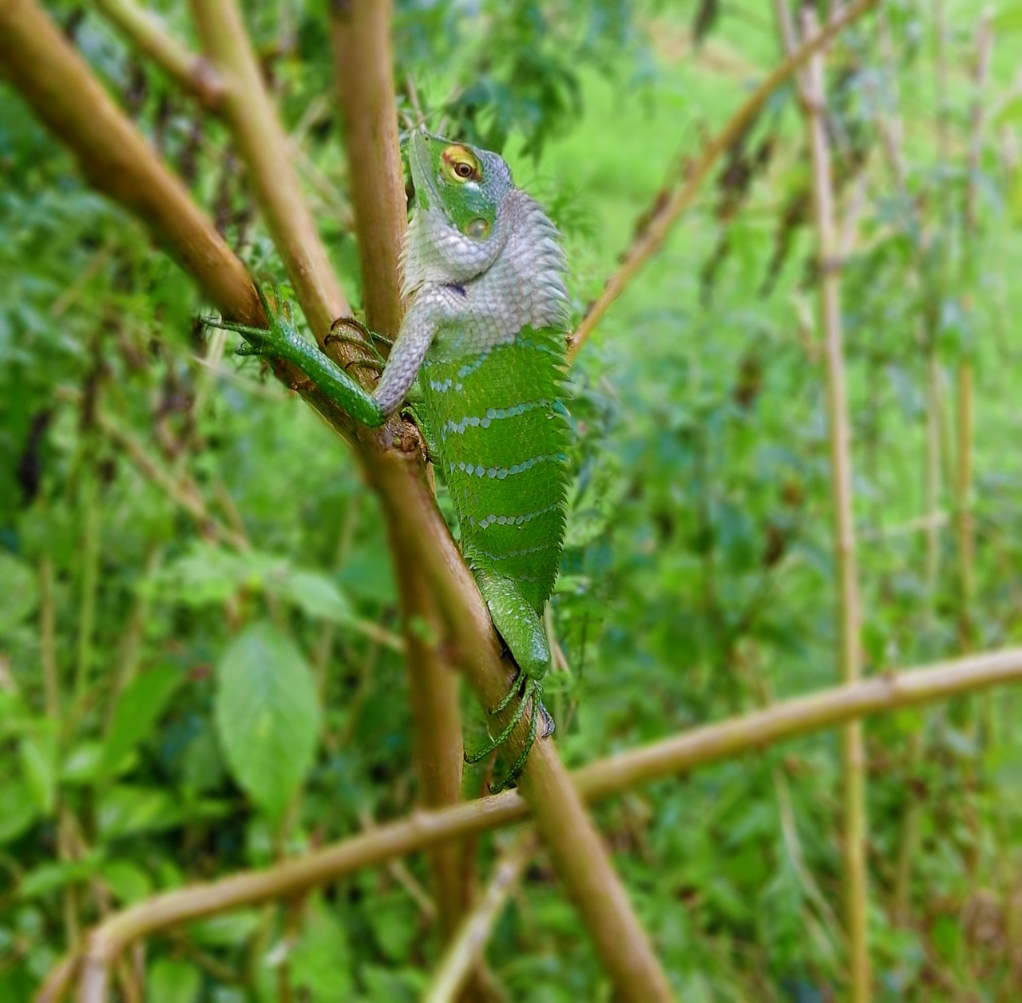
The Euclidean distance from the bare stem seen at x=379, y=451 to the green lizard seen at x=475, y=385 measures 2.5 cm.
